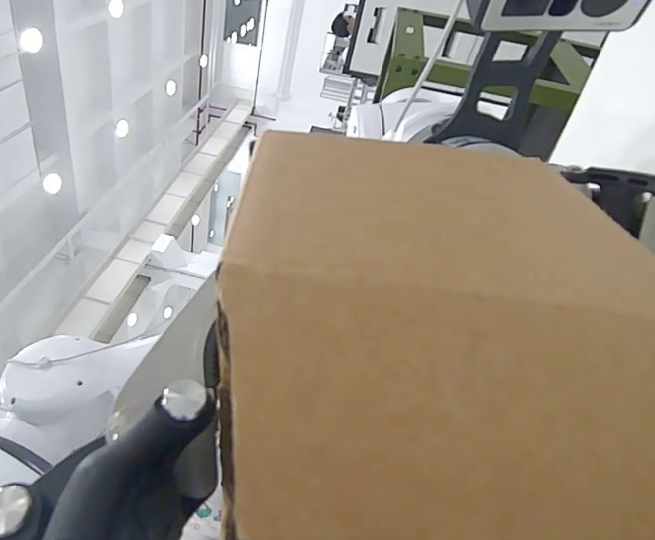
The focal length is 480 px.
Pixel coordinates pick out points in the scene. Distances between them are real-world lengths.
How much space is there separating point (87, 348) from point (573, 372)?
1.794 feet

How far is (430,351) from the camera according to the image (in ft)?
0.219

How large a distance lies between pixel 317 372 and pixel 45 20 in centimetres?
533.6

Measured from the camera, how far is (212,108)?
658.5cm

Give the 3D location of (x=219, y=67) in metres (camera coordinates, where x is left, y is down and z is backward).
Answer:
(1.534, -2.896, -6.422)

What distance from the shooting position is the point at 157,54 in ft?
18.419

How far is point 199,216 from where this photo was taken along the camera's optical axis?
618.9cm

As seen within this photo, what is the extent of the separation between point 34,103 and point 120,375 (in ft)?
16.859

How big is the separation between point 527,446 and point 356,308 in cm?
2.8

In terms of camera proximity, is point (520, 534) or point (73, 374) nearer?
point (520, 534)

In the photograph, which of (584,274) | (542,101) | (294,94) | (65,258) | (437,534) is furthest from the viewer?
(294,94)

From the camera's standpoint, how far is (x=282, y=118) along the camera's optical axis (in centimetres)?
606.9

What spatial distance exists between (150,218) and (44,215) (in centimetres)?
148.6

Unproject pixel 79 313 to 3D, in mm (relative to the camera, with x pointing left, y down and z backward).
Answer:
(2894, 489, -5144)

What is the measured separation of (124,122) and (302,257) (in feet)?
20.043

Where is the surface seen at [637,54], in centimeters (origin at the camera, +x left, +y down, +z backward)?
(-25.4, -17.8, -40.0)

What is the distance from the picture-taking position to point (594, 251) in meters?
0.090

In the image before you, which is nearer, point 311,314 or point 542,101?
point 311,314

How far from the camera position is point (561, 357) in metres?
0.069

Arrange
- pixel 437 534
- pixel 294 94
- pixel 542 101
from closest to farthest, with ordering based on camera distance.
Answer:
pixel 437 534, pixel 542 101, pixel 294 94

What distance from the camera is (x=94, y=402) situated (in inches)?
19.61

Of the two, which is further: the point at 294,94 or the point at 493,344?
the point at 294,94

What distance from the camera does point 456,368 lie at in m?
0.066
